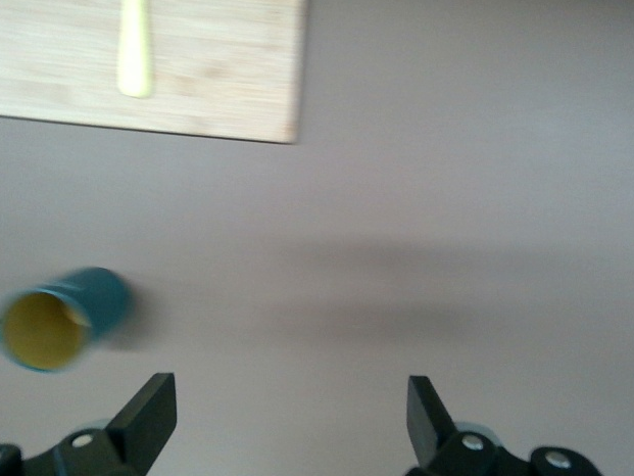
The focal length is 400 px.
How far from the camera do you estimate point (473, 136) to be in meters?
0.43

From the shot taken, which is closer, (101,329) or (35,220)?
(101,329)

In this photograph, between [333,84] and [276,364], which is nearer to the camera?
[333,84]

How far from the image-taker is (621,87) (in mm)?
427

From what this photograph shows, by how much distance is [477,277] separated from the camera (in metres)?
0.46

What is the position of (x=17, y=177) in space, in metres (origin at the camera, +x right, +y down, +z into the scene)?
(-0.319, -0.065, 0.422)

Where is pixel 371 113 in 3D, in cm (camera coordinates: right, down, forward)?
(5.8, -13.3, 42.4)

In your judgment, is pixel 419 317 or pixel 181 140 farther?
pixel 419 317

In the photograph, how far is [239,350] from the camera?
0.46m

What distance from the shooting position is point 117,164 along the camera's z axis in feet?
1.39

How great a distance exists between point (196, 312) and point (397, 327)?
0.23 metres

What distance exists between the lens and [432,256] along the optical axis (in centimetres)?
45.0

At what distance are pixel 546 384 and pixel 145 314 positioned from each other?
0.49m

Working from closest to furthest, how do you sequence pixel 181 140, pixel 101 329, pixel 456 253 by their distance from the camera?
pixel 101 329 < pixel 181 140 < pixel 456 253

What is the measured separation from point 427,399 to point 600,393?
1.644ft

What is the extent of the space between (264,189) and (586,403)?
0.48 meters

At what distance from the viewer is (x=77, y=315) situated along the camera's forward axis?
0.43m

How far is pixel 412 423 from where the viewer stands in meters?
0.14

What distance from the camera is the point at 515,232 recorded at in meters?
0.45

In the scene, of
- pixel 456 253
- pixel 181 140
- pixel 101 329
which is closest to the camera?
pixel 101 329

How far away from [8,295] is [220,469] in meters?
0.32

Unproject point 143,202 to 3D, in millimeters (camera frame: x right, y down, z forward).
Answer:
(-188, -38, 431)
